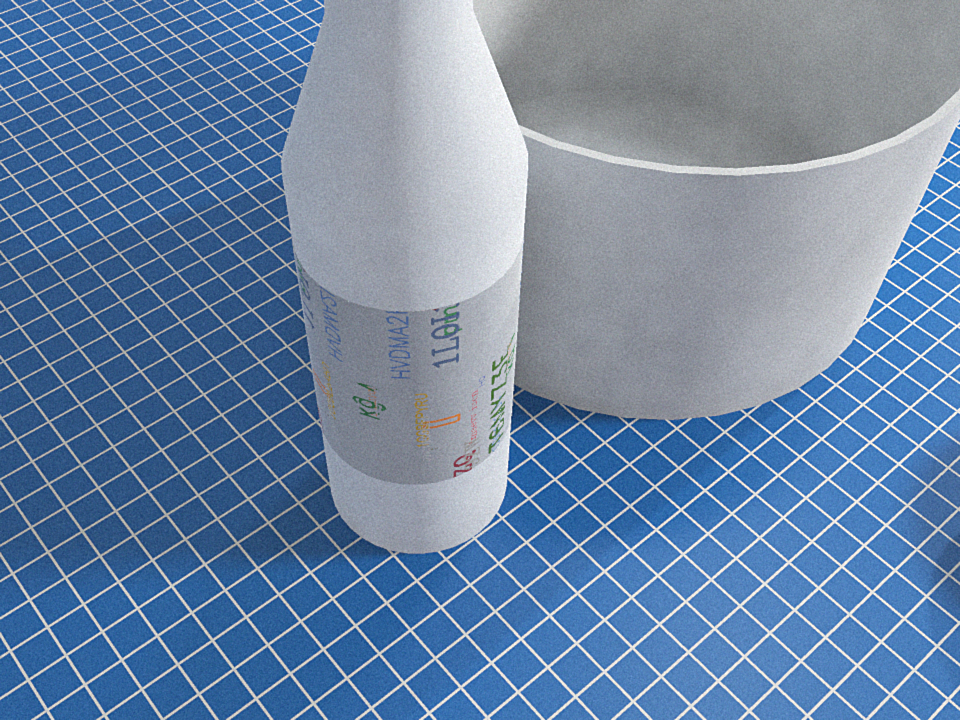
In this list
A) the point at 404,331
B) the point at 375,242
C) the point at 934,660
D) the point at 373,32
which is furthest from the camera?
the point at 934,660

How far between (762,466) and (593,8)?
0.724ft

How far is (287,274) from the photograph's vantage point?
430mm

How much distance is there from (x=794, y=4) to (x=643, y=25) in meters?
0.067

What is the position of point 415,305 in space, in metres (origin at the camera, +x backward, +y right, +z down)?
(-0.261, -0.016, -0.013)

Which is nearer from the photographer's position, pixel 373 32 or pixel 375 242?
pixel 373 32

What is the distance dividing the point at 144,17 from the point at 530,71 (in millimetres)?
204

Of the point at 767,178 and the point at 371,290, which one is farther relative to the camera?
the point at 767,178

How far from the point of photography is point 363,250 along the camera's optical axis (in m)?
0.248

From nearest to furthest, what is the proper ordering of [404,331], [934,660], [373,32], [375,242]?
1. [373,32]
2. [375,242]
3. [404,331]
4. [934,660]

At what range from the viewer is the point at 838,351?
40.1cm

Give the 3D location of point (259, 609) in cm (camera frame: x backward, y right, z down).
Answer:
(-33.6, -6.8, 7.7)

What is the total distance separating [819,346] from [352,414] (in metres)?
0.176

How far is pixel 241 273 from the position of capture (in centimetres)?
43.0

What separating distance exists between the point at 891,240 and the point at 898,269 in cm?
8.6

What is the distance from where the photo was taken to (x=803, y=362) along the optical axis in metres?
0.383

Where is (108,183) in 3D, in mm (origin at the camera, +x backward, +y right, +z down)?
(-463, -159, -76)

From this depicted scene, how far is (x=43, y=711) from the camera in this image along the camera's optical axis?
0.314 m

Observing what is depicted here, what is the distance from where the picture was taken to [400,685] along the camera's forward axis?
32.1 cm

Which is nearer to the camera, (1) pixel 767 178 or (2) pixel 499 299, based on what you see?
(2) pixel 499 299

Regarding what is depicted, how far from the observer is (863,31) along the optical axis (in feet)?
1.397

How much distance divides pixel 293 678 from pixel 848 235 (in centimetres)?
21.5

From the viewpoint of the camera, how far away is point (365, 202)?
0.241 m
